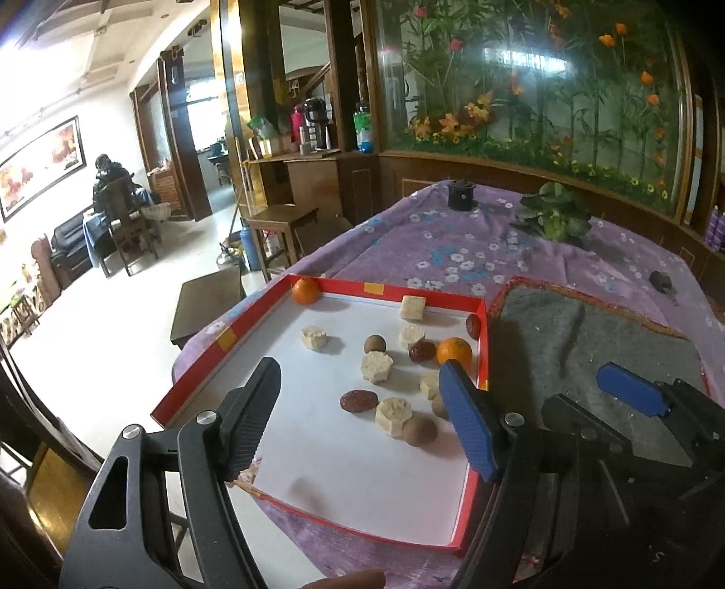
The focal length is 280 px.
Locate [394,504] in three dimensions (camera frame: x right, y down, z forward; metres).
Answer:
(0.024, 0.141, 0.149)

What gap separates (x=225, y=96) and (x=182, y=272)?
1549mm

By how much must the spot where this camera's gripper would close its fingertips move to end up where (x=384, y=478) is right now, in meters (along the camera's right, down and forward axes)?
(0.019, 0.094, 0.036)

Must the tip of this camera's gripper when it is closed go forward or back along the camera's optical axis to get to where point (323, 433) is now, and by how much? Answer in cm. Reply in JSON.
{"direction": "forward", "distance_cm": 7.1}

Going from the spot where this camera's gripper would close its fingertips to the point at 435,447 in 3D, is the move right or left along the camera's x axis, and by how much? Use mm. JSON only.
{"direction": "right", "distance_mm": 58}

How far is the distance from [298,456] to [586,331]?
0.351 m

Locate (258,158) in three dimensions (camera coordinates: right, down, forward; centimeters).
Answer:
(-73.8, -100.2, 177.3)

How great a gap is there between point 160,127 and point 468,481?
15.440 ft

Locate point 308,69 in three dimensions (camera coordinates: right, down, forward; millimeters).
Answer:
(-885, -3996, 3662)

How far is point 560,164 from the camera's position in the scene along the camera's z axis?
3.285 ft

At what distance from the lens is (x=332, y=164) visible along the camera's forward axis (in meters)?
1.474

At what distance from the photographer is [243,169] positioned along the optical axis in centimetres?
185.7

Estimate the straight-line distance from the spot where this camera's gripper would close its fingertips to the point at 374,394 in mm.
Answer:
97

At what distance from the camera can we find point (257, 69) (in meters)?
1.483

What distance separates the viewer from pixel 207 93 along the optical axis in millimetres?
3150

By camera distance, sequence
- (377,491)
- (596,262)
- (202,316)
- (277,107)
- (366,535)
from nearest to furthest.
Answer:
1. (366,535)
2. (377,491)
3. (596,262)
4. (202,316)
5. (277,107)

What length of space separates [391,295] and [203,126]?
4619mm

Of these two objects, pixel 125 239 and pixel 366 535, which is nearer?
pixel 366 535

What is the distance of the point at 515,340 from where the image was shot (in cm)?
27.3

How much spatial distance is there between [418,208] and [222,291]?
28.01 inches

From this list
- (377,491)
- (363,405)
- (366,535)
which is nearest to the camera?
(366,535)

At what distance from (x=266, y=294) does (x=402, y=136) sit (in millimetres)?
1426

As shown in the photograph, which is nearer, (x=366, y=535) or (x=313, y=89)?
(x=366, y=535)

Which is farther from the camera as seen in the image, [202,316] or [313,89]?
[313,89]

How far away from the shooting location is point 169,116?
7.535ft

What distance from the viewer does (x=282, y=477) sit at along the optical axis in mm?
169

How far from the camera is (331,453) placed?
186 millimetres
